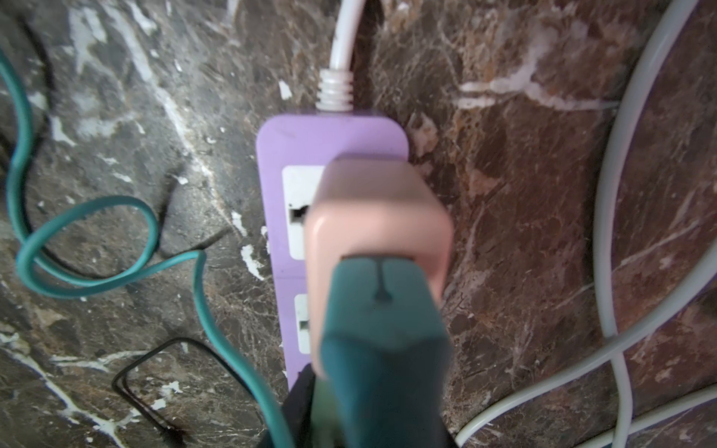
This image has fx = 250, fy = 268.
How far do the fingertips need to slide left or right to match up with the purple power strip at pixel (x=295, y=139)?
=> Left 2.0 cm.
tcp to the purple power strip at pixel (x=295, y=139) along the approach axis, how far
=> Approximately 2.0 cm.
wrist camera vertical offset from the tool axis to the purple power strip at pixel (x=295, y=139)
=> Up 7.7 cm.
